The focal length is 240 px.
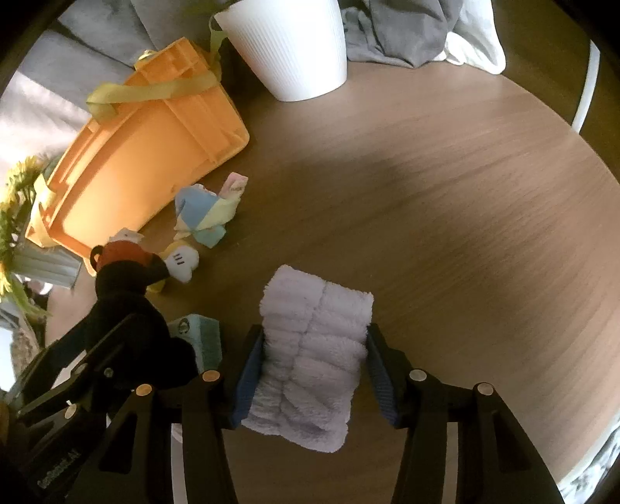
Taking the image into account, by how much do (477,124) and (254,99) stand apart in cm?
29.8

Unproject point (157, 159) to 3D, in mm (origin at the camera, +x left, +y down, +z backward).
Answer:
(155, -105, -182)

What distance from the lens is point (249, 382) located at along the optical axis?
3.33 inches

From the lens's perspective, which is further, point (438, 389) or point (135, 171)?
point (135, 171)

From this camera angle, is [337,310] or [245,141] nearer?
[337,310]

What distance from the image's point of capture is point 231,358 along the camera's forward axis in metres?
0.088

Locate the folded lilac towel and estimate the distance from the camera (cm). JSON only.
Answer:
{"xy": [314, 349], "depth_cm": 10.1}

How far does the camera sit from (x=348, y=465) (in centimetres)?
9.8

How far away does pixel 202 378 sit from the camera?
73mm

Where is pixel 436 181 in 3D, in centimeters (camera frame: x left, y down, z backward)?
(-8.9, -6.2, -14.9)

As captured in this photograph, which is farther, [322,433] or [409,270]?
[409,270]

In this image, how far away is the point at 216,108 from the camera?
0.583ft

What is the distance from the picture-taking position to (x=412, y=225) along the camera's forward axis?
0.142m

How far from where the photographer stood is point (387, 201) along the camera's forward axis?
15.4 cm

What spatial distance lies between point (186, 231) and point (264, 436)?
0.155 metres

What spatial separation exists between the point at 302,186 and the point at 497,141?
7.37 inches

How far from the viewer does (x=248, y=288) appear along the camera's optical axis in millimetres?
158

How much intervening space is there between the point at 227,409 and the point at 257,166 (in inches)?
8.01
